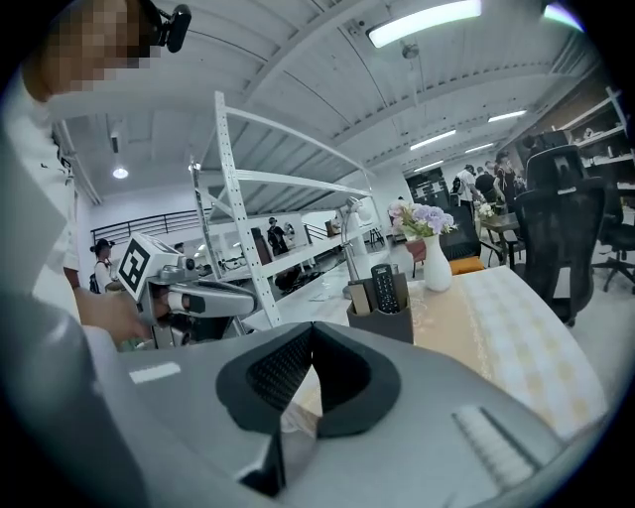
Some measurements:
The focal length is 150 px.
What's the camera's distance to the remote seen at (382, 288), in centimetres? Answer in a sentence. The distance between the lens and the remote seen at (382, 288) is 35 cm.
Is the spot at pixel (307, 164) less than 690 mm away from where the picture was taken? No.
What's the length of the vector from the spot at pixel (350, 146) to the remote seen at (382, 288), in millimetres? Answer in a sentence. Going straight from the spot at pixel (350, 146) to the remote seen at (382, 288) covers 3694 mm.
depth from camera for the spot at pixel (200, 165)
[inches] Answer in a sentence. The camera is separated from the spot at pixel (200, 165) by 34 in.
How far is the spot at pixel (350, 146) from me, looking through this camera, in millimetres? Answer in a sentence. Looking through the camera, the spot at pixel (350, 146) is about 3015 mm away.
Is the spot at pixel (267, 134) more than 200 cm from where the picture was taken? No.
